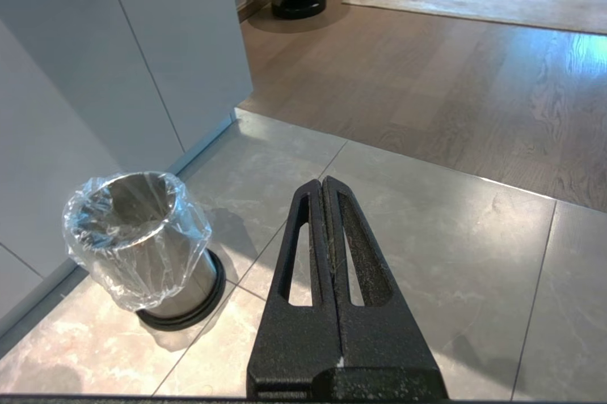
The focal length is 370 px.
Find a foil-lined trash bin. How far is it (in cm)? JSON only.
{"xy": [138, 243], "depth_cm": 61.0}
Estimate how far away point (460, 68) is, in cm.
134.0
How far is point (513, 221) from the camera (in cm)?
87.7
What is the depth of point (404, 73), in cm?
136.0
